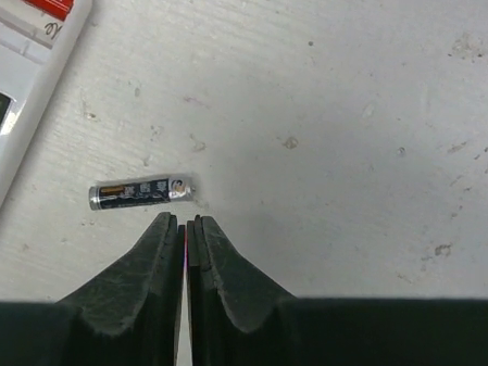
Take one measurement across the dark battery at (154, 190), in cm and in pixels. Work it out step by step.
Actual size ≈ 4.2 cm
Endpoints: (89, 198), (192, 186)
Size in pixels = √((192 − 89)² + (198 − 186)²) = 104 px
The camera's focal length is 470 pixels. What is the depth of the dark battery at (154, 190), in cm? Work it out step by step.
Distance = focal length × actual size ÷ size in pixels = 470 × 4.2 ÷ 104 = 19.0 cm
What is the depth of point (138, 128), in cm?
19.3
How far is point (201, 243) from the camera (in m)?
0.117
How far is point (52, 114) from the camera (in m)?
0.194
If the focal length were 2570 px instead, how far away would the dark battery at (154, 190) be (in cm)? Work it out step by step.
Distance = focal length × actual size ÷ size in pixels = 2570 × 4.2 ÷ 104 = 103.8 cm
